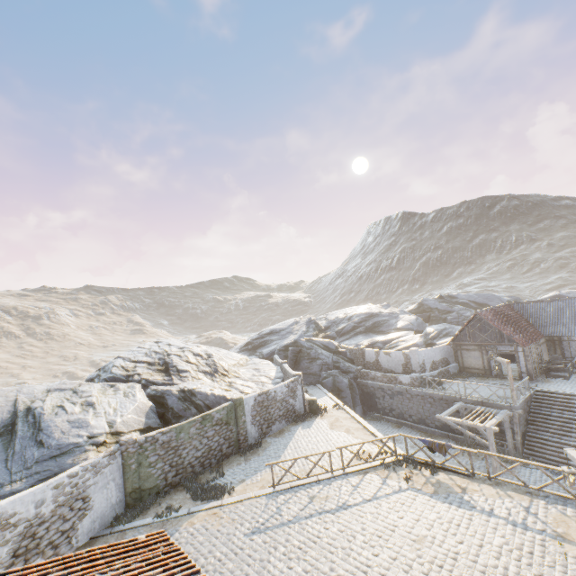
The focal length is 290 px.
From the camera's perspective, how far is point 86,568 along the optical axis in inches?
231

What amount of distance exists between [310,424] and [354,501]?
8.54 meters

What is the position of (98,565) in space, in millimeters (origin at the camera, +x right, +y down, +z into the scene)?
(-3939, 5773, 5988)

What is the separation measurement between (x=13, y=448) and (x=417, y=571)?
16.8 m

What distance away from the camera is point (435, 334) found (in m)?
38.2

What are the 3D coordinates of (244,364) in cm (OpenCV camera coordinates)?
(-494, 872, 3262)

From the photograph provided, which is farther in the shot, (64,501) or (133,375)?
(133,375)

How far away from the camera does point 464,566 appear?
8.71 meters

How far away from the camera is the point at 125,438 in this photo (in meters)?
13.7

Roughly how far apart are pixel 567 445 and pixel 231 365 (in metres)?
25.5

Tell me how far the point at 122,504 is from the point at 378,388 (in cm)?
2234

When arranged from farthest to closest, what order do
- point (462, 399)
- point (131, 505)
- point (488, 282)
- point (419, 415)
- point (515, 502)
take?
point (488, 282), point (419, 415), point (462, 399), point (131, 505), point (515, 502)

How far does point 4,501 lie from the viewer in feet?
32.8

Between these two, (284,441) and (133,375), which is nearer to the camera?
(284,441)

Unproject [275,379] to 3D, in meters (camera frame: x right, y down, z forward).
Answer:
(-1.13, 8.51, 26.83)

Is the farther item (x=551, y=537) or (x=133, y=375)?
(x=133, y=375)

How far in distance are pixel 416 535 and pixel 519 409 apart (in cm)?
1433

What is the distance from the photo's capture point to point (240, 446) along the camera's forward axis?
58.1 feet

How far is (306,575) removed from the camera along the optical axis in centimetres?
908

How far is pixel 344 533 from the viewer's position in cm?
1054

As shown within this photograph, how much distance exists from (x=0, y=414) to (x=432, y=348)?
3104 cm

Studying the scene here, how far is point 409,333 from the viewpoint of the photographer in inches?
1459

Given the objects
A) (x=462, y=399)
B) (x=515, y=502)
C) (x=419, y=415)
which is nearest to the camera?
(x=515, y=502)
